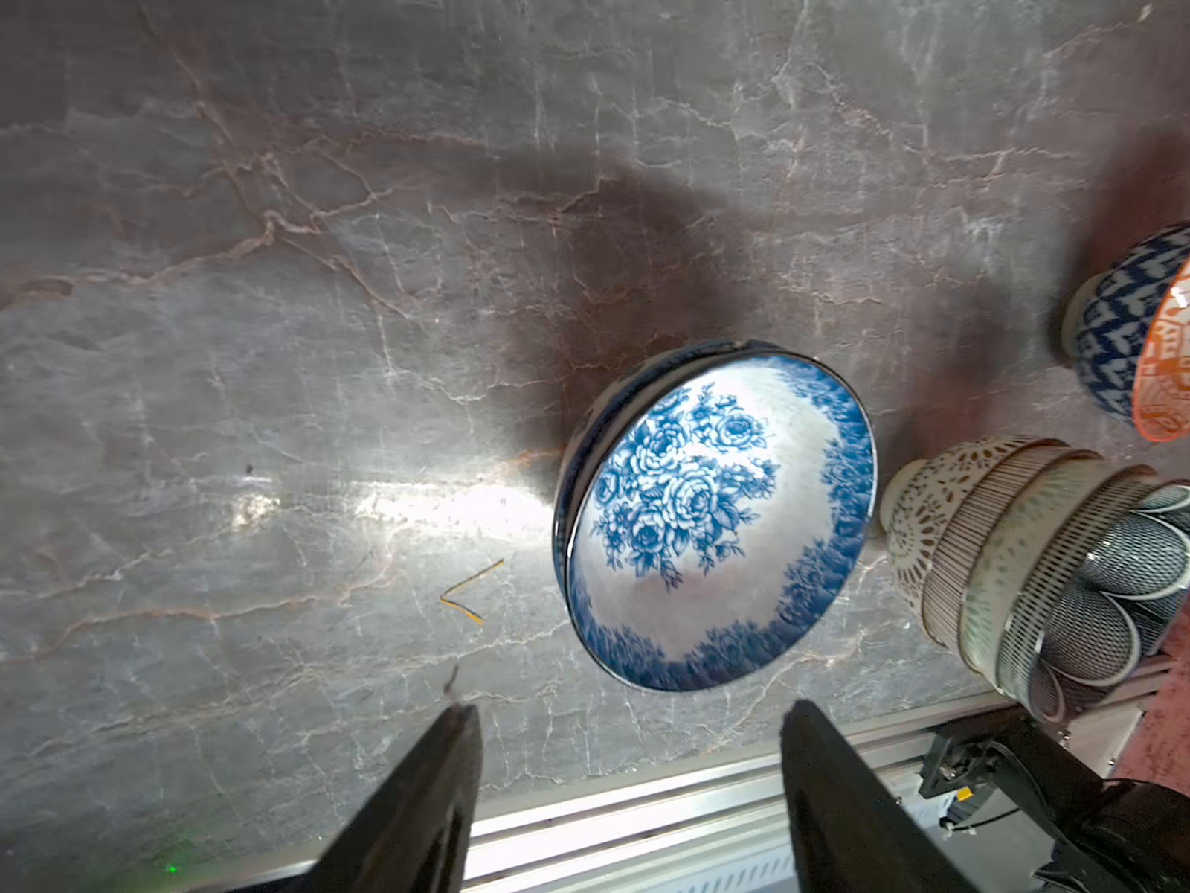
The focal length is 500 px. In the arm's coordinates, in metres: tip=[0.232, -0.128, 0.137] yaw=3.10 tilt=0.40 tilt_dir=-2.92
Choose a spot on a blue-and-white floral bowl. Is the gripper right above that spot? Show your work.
Blue-and-white floral bowl: pixel (717, 518)
Where the gripper would land: (551, 555)
Error right in the picture: about 0.082 m
Error up in the picture: about -0.027 m, ignoring height (the point only appears above the landing spot because of the viewpoint)
Picture right, in the arm's axes = (cos(yaw), sin(yaw)) = (cos(3.10), sin(3.10)) = (-0.999, 0.042)
Picture up, in the arm's axes = (-sin(yaw), cos(yaw)) = (-0.042, -0.999)
Move = error right * picture right + error up * picture up = 0.082 * (-0.999, 0.042) + (-0.027) * (-0.042, -0.999) = (-0.081, 0.030) m
Target = tip + move = (0.232, -0.128) + (-0.081, 0.030) = (0.151, -0.098) m
Length of the move = sqrt((-0.081)^2 + 0.030^2) = 0.086 m
Lined up (within 0.02 m)? 0.086 >= 0.02, so no
